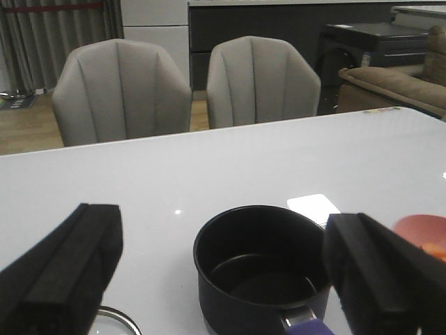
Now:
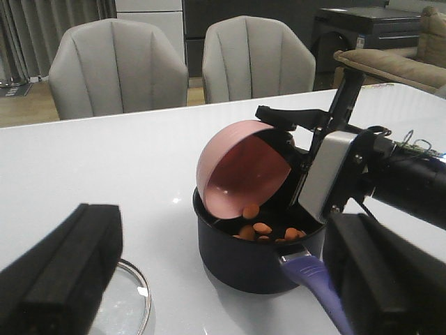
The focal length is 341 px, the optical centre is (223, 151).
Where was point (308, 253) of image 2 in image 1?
[313, 316]
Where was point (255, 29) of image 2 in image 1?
[260, 50]
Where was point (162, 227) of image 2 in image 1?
[162, 271]
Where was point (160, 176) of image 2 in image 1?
[161, 211]
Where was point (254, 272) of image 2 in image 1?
[256, 333]
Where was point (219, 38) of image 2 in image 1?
[224, 60]
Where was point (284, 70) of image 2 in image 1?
[289, 91]
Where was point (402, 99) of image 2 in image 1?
[408, 125]
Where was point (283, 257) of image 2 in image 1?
[287, 320]
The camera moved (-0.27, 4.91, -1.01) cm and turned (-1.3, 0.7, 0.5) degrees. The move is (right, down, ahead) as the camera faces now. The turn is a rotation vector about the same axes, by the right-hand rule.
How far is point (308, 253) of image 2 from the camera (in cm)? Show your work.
In image 1: (313, 316)
Lens distortion: small
With the camera's turn undone = (313, 316) rotated by (1.3, -0.7, -0.5) degrees = (309, 305)
Parallax in y = 305 − 253 = 52 px
Pixels from centre = 305 − 151 = 154 px
Depth = (focal length × move down − pixels from centre × move ahead) / parallax = (341 × 4.91 − 154 × (-1.01)) / 52 = (1674.31 − (-155.54)) / 52 = 1829.85 / 52 = 35.2 cm
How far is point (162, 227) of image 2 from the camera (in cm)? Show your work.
In image 1: (162, 271)
Lens distortion: small
With the camera's turn undone = (162, 271) rotated by (1.3, -0.7, -0.5) degrees = (159, 263)
Parallax in y = 263 − 227 = 36 px
Pixels from centre = 263 − 151 = 112 px
Depth = (focal length × move down − pixels from centre × move ahead) / parallax = (341 × 4.91 − 112 × (-1.01)) / 36 = (1674.31 − (-113.12)) / 36 = 1787.43 / 36 = 49.7 cm
